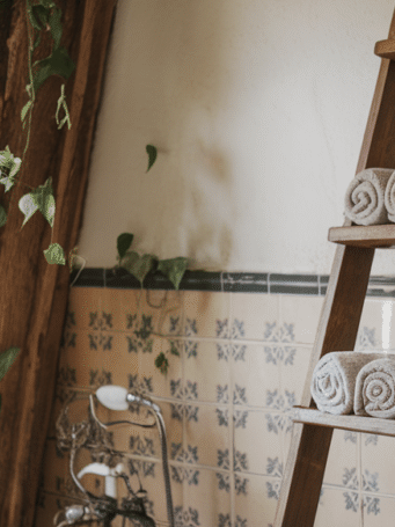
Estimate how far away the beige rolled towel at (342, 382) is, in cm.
171.5
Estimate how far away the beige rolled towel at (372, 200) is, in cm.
173.1
